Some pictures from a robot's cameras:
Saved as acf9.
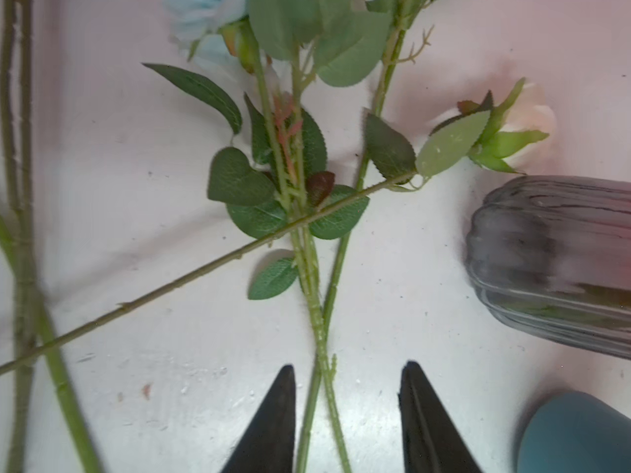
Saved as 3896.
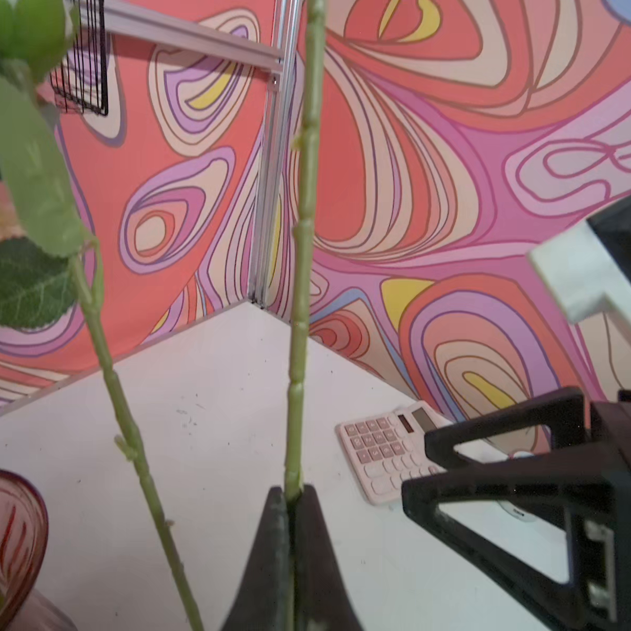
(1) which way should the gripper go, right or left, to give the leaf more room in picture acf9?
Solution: left
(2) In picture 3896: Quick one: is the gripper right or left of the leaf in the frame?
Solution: right
